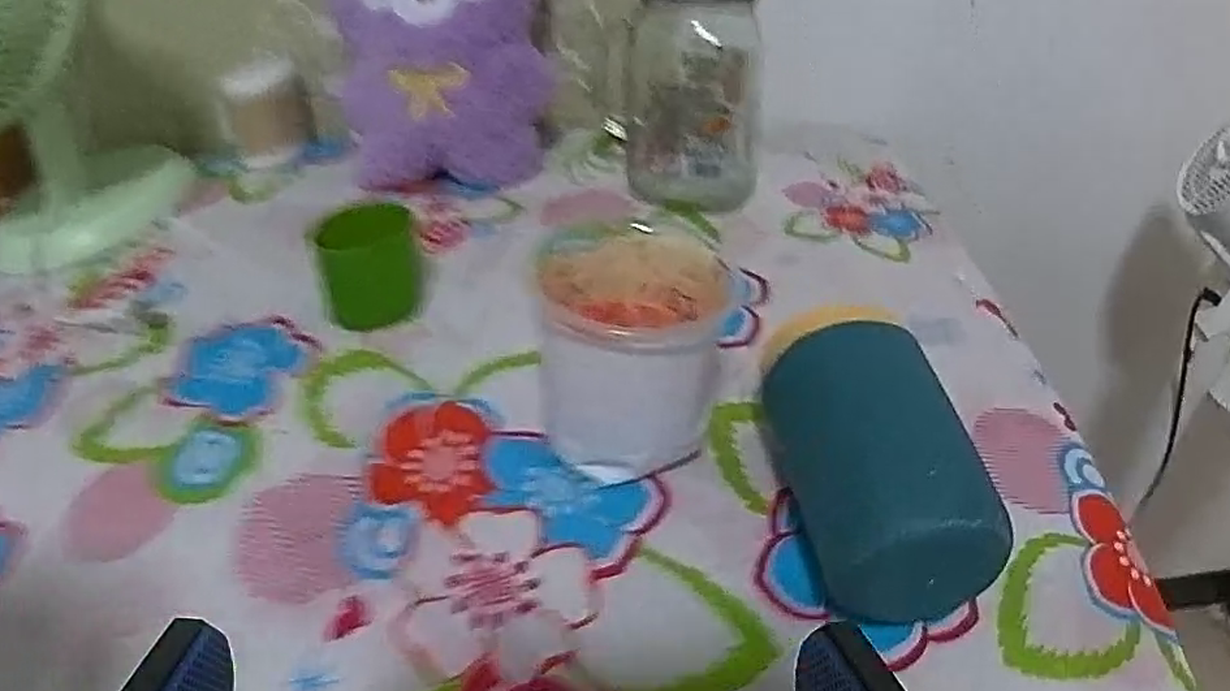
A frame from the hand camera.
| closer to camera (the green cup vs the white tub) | The white tub |
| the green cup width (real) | 5.1 centimetres |
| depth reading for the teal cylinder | 22.6 centimetres |
